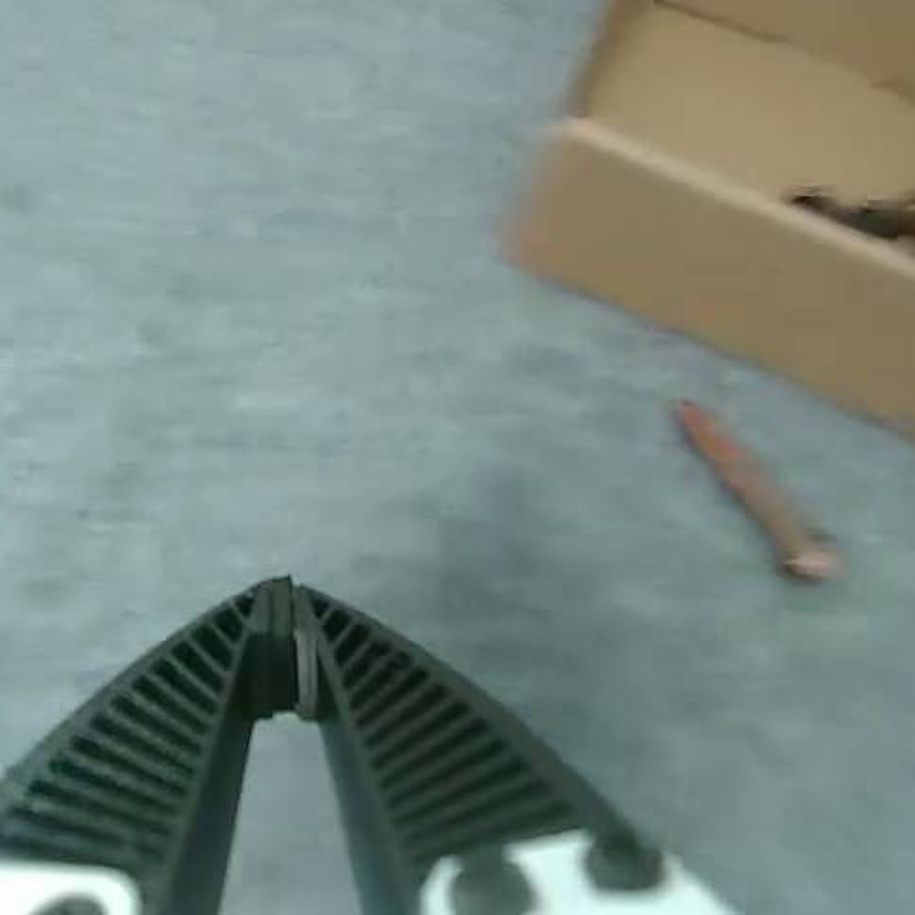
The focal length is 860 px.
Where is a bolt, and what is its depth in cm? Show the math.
Position in the image: (750, 492)
Endpoints: (674, 408), (824, 578)
Span in pixels = √((824 - 674)² + (578 - 408)²) = 227 px
Real span ≈ 7.5 cm
Distance = focal length · real span / span in pixels = 860 · 7.5 / 227 = 28.4 cm
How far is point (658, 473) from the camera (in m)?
0.302
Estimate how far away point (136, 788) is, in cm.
8.5
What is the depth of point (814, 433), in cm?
31.7
